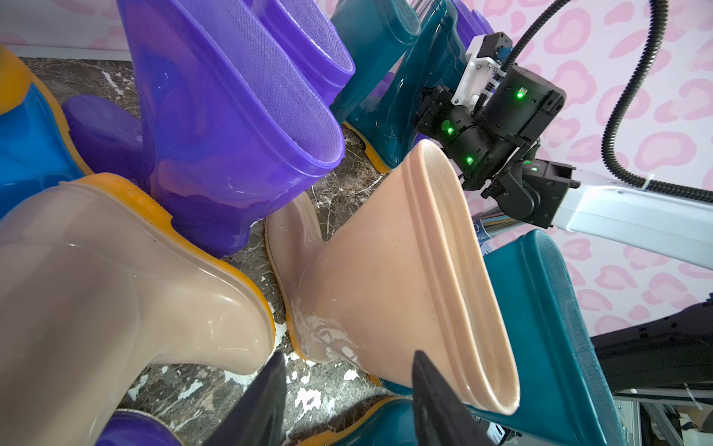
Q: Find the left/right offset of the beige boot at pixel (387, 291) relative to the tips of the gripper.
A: Right: 2.9 cm
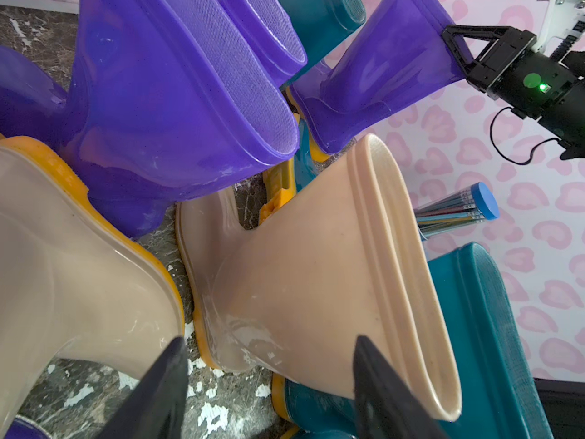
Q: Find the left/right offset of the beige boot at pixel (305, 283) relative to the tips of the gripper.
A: Right: 2.7 cm
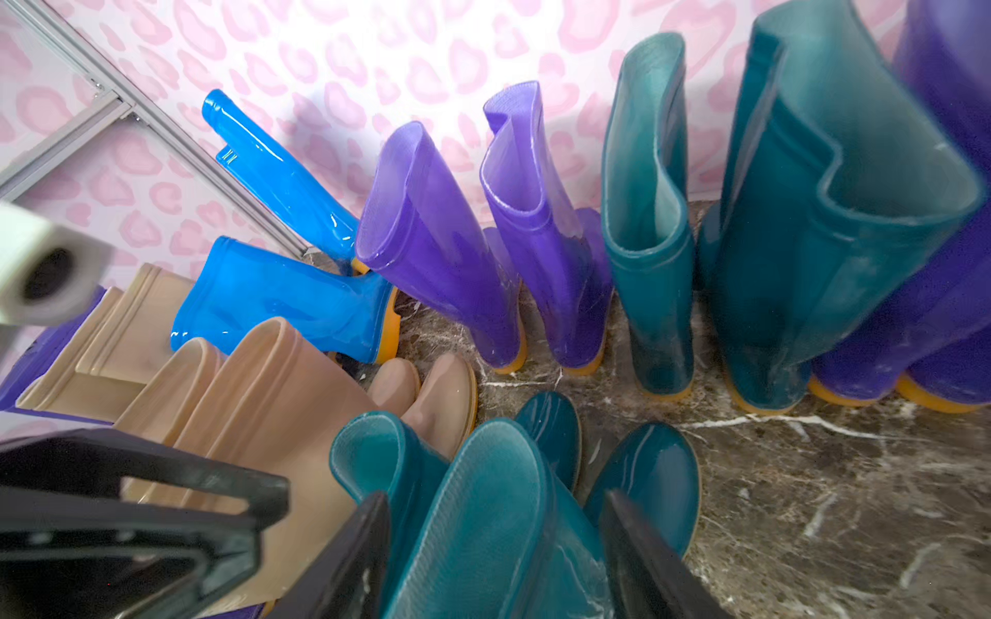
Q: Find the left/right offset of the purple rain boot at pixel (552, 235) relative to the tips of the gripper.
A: Right: 3.8 cm
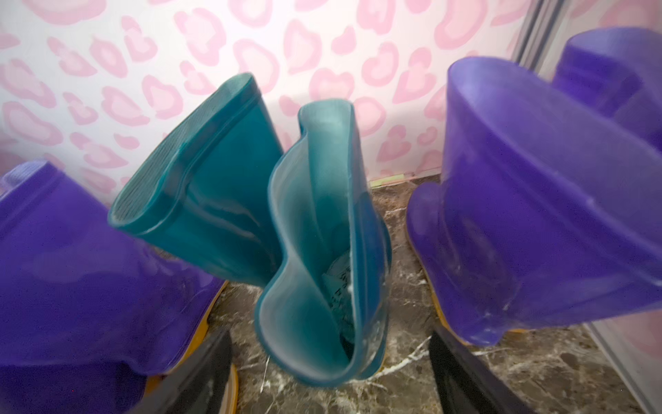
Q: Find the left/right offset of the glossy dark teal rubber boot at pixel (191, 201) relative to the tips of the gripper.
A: Left: 10.2 cm
